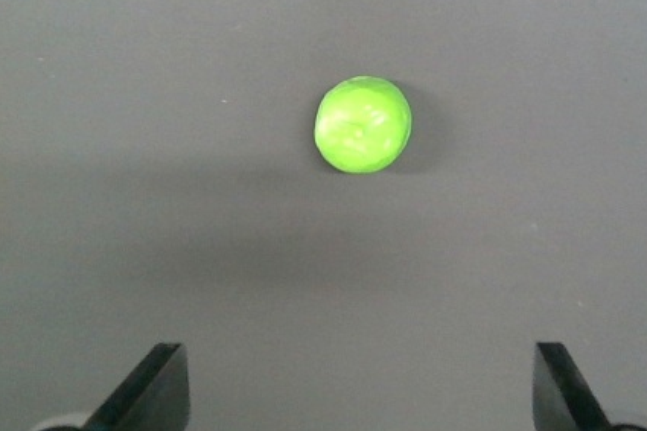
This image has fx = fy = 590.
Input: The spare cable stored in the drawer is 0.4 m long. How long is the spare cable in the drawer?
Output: 0.4 m
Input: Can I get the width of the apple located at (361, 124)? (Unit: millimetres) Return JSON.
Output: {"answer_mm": 77}
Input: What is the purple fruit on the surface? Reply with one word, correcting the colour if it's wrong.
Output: Green
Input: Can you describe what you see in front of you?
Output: A shiny, bright green, round object that looks like an apple sits on a plain grey surface. Two dark gripper fingers show at the bottom corners of the view, and soft shadows fall across the surface.
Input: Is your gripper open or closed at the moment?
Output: It's open
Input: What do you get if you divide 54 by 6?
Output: It's 9
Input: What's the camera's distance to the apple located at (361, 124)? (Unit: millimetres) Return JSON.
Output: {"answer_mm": 438}
